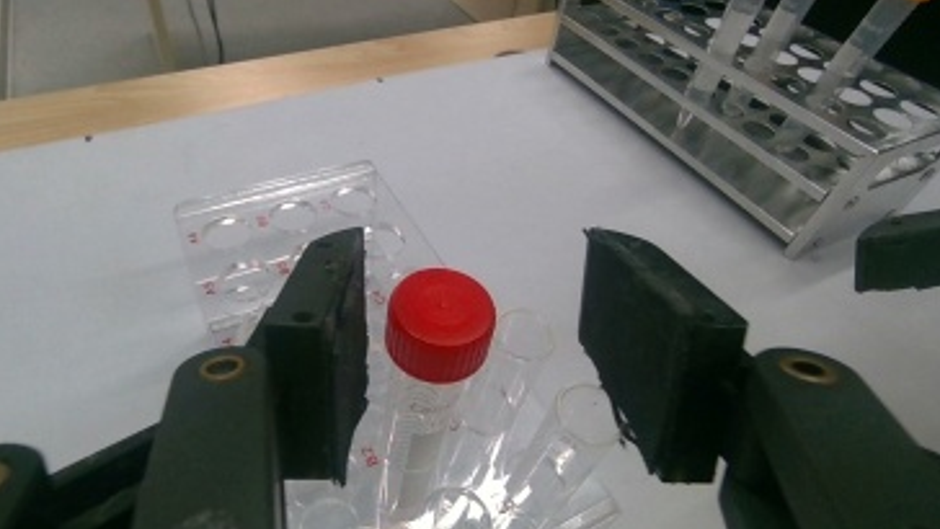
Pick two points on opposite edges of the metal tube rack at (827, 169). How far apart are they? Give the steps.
Physical span: about 25.0 cm
Edge pixels: (559, 25), (909, 195)
Span in the image = sqrt((909 - 559)^2 + (195 - 25)^2) = 389 px
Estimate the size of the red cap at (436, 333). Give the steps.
Physical span: about 2.2 cm
Edge pixels: (425, 381), (452, 271)
Span in the image = sqrt((452 - 425)^2 + (381 - 271)^2) = 113 px
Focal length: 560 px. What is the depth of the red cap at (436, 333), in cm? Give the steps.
Distance from the camera = focal length * physical span / span in the image = 560 * 2.2 / 113 = 10.9 cm
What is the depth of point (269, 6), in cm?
209.3
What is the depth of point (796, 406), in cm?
6.1
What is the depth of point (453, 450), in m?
0.148
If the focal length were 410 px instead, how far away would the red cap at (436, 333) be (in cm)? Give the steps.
Distance from the camera = focal length * physical span / span in the image = 410 * 2.2 / 113 = 8.0 cm
